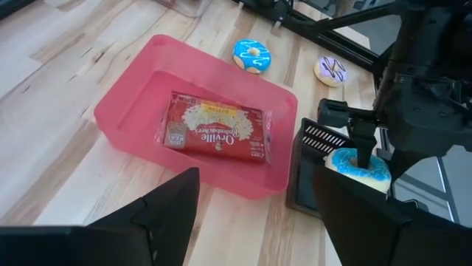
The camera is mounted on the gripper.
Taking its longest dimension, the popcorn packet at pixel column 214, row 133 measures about 16.4 cm.
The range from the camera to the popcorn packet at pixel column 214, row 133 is 37.2 cm.
